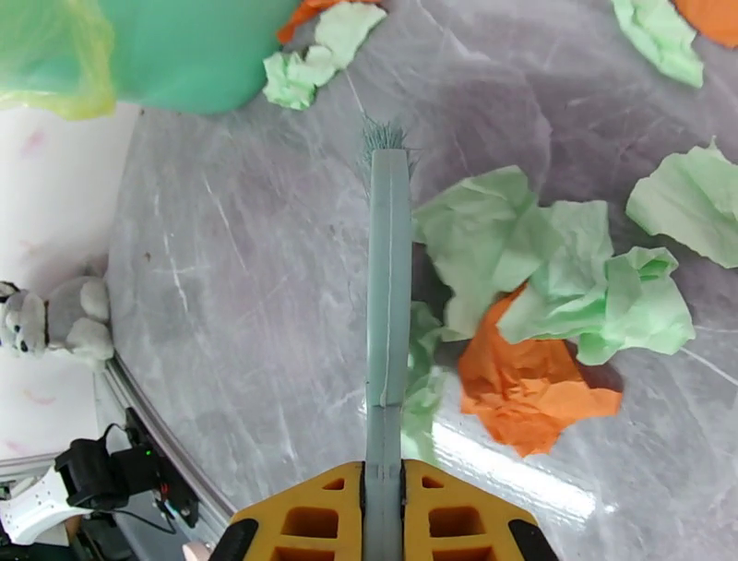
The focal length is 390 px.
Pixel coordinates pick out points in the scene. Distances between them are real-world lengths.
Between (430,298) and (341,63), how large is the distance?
0.568 feet

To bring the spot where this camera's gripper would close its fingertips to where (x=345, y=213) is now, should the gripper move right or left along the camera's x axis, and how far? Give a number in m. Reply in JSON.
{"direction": "left", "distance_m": 0.023}

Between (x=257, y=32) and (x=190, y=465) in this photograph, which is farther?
(x=190, y=465)

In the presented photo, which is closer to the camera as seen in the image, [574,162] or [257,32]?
[574,162]

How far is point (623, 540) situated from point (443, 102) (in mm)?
270

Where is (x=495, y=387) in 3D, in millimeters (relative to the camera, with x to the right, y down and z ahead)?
(53, 48, 167)

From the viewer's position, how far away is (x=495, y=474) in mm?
186

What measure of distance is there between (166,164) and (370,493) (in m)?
0.428

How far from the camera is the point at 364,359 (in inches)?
9.14

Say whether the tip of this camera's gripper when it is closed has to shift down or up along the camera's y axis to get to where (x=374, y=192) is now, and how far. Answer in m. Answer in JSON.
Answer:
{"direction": "up", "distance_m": 0.070}

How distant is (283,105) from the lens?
10.52 inches

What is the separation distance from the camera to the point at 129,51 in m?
0.170

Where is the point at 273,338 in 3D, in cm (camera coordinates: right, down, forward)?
(-7.7, 4.1, 27.6)

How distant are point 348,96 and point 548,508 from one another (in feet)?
0.917

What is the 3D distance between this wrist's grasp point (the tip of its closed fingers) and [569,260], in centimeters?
11.1

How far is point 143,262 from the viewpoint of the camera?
0.410 metres

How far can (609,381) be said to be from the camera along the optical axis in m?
0.156

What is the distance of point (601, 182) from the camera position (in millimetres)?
157

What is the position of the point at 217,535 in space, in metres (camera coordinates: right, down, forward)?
(-0.192, 0.302, 0.354)

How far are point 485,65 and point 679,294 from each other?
0.154 m

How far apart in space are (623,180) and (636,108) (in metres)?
0.040

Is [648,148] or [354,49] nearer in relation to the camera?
[648,148]

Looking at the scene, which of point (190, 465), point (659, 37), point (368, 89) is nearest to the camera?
point (659, 37)

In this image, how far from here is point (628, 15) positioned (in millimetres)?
124

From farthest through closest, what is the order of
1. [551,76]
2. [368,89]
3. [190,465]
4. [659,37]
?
[190,465] > [368,89] > [551,76] > [659,37]

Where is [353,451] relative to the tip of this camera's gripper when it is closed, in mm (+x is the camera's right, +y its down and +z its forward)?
(-19, 62, 148)

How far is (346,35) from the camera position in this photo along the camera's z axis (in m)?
0.236
